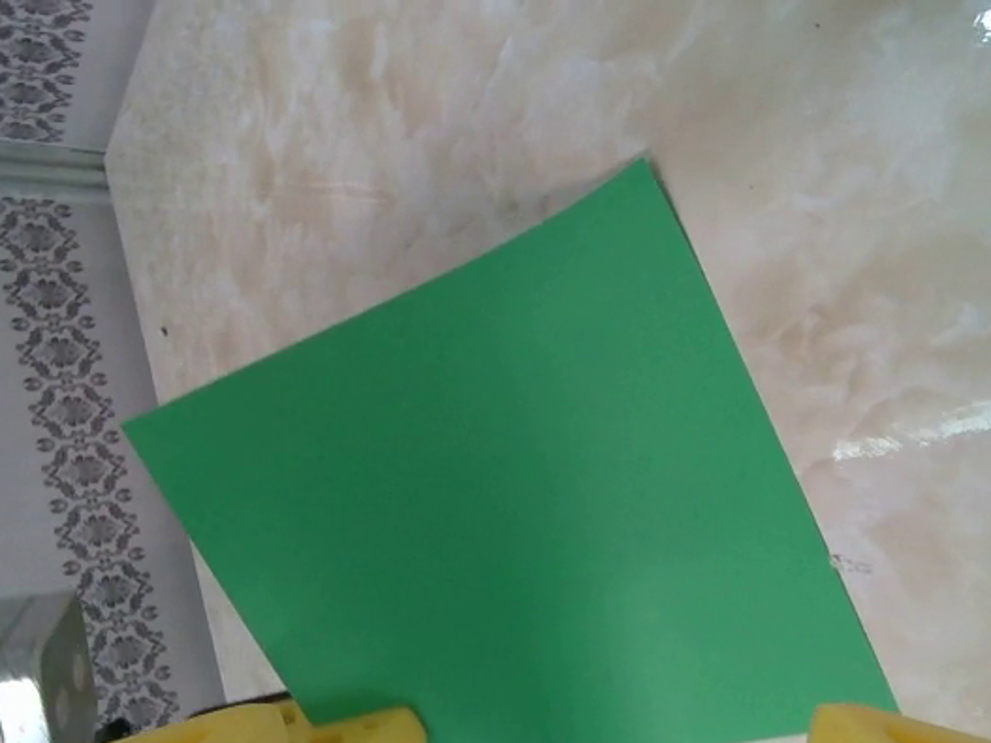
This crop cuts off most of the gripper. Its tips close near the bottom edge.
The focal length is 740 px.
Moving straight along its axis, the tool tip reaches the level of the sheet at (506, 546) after 13.5 cm.
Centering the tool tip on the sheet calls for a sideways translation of 1.2 cm to the left.
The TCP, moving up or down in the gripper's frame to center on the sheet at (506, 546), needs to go 5.8 cm down.
